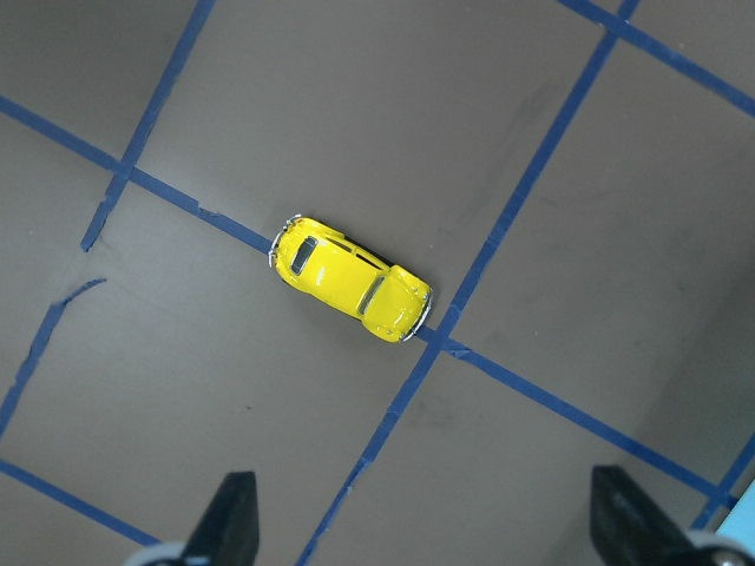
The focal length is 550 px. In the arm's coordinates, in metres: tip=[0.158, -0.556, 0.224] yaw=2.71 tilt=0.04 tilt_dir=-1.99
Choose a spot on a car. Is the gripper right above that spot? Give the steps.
Car: at (310, 254)
Where the gripper would land: (398, 342)
Offset right in the image ≈ -0.055 m
Offset up in the image ≈ 0.065 m
Image right, in the arm's axes = (cos(yaw), sin(yaw)) = (cos(2.71), sin(2.71)) = (-0.908, 0.418)
Image up, in the arm's axes = (-sin(yaw), cos(yaw)) = (-0.418, -0.908)
Move = offset right · image right + offset up · image up = -0.055 · (-0.908, 0.418) + 0.065 · (-0.418, -0.908) = (0.023, -0.082) m
Goal = tip + move = (0.158, -0.556) + (0.023, -0.082) = (0.181, -0.638) m
Length of the move = √(0.023² + (-0.082)²) = 0.085 m
Lined up (within 0.02 m)? 0.085 ≥ 0.02, so no
